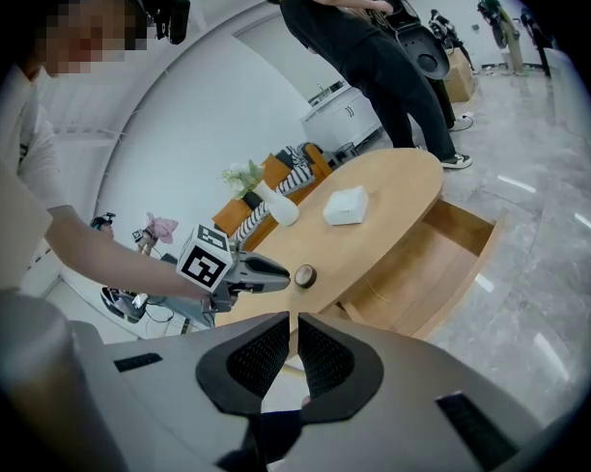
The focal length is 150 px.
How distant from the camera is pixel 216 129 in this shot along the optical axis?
1.481m

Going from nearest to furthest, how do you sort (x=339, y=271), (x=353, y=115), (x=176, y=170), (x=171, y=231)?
(x=339, y=271), (x=353, y=115), (x=176, y=170), (x=171, y=231)

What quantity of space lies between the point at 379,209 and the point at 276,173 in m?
1.609

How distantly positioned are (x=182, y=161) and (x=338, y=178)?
2.051 meters

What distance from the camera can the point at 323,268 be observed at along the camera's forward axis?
330mm

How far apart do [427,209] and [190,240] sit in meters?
0.414

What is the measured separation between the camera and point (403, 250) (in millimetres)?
317

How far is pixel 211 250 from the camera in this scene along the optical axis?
180 millimetres

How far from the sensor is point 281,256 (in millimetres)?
491

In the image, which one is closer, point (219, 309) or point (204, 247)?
point (204, 247)

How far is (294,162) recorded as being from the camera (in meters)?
1.745

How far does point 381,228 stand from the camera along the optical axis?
28.5 cm

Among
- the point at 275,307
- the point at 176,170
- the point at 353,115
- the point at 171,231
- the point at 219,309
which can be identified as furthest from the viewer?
the point at 171,231

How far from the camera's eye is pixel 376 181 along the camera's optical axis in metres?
0.391

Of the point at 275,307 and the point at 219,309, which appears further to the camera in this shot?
the point at 275,307

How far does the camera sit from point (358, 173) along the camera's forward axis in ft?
1.604

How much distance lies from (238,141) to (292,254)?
1.850 m

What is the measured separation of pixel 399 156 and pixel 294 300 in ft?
1.746

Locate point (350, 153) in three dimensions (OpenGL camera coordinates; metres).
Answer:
(0.607, 0.919, -1.465)

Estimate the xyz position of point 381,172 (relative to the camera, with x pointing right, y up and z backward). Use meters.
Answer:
(0.268, 0.200, -0.399)

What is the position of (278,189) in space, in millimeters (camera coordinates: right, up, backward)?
(-182, 502, -1540)

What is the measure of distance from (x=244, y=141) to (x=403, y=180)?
75.45 inches
